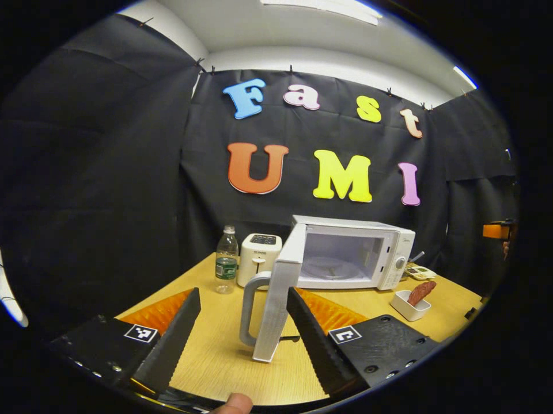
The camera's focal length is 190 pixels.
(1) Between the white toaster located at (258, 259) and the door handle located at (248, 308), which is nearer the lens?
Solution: the door handle
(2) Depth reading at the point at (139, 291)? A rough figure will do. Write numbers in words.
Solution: fifty-seven centimetres
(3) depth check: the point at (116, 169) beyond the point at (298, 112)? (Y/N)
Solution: N
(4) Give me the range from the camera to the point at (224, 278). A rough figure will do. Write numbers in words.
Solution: forty-three centimetres
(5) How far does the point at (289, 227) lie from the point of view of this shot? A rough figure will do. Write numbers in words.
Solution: eighty-nine centimetres
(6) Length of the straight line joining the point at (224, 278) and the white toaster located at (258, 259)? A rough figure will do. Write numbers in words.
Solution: eleven centimetres
